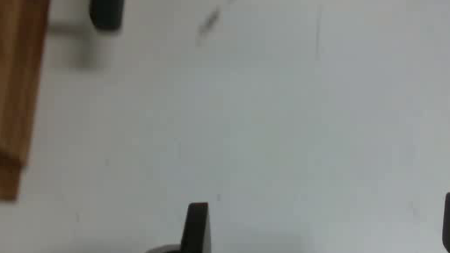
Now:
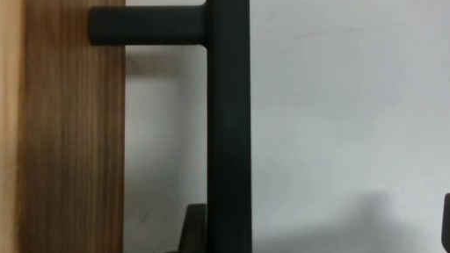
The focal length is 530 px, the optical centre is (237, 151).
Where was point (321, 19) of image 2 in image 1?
out of view
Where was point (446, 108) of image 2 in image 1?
out of view
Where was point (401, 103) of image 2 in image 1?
out of view
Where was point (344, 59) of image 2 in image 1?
out of view
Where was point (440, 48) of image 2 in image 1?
out of view
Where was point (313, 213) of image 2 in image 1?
out of view
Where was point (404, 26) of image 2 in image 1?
out of view
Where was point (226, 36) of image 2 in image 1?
out of view
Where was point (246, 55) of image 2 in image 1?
out of view
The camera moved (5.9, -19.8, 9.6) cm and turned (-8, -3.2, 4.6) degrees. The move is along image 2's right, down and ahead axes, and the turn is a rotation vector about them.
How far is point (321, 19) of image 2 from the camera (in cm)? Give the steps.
In image 1: out of view, so can't triangulate
Depth by eye ≈ 24.4 cm
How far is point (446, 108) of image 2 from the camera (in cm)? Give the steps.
In image 1: out of view, so can't triangulate
Depth by eye ≈ 23.8 cm
